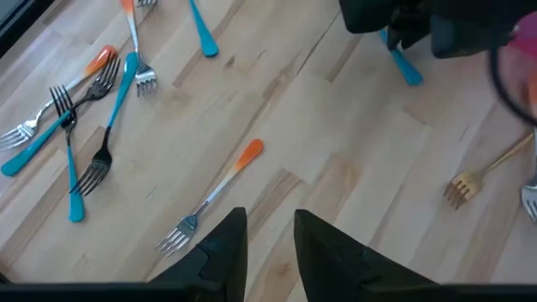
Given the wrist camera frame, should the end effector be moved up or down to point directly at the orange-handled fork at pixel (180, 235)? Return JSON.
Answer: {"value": "down"}
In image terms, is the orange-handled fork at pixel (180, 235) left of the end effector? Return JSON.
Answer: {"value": true}
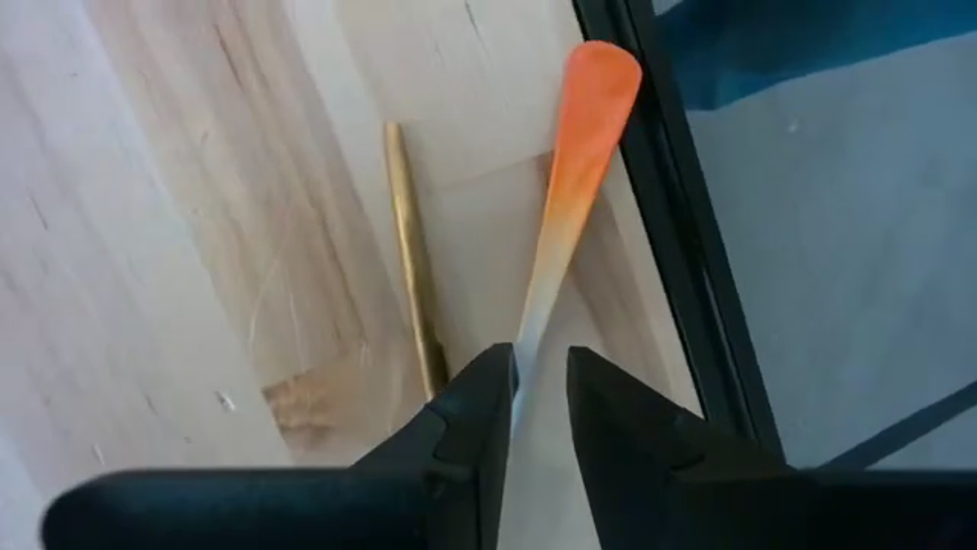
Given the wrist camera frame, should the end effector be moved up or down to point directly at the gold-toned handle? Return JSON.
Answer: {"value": "up"}
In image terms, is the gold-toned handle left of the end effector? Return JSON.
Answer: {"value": true}
